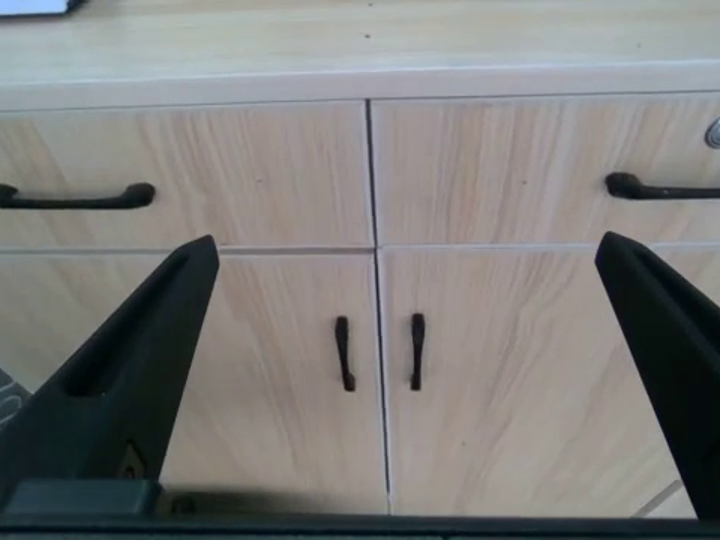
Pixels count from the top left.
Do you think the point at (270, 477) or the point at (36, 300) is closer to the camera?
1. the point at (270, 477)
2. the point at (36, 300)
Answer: 2
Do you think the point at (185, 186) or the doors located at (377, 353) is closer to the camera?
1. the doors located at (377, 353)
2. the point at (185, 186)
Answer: 2
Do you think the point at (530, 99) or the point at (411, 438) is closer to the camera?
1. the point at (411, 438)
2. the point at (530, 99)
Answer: 2
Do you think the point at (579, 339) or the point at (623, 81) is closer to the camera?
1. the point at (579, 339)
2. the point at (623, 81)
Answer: 2
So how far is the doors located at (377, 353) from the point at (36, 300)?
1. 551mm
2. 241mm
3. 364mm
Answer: 3
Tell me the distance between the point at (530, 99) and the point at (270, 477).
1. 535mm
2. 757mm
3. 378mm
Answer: 2
